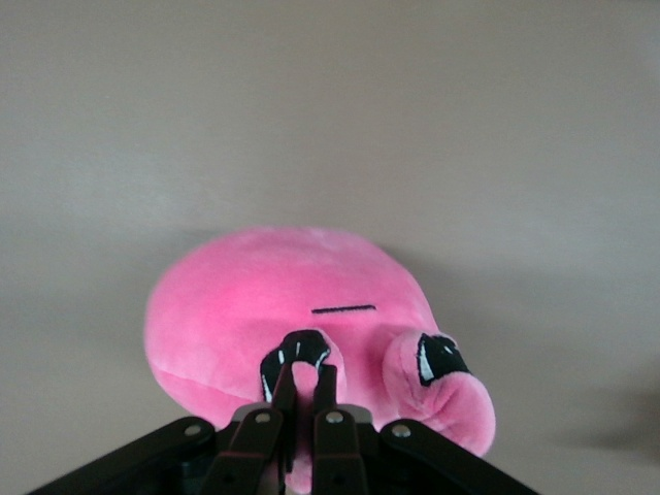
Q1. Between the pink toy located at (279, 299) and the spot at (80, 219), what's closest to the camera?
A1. the pink toy located at (279, 299)

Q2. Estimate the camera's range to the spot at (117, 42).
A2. roughly 37.1 cm

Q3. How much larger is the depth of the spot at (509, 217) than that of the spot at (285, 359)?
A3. roughly 24.4 cm

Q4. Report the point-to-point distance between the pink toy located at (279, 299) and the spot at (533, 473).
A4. roughly 36.2 cm

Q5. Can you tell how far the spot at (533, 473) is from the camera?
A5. roughly 41.9 cm

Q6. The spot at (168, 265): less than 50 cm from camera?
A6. yes

